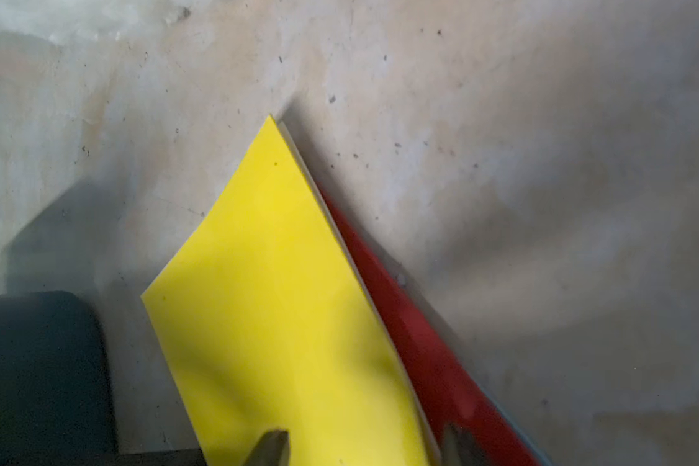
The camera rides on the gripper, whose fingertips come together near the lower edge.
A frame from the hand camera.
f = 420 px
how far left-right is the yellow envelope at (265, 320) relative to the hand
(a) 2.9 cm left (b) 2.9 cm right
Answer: (a) 2.9 cm left
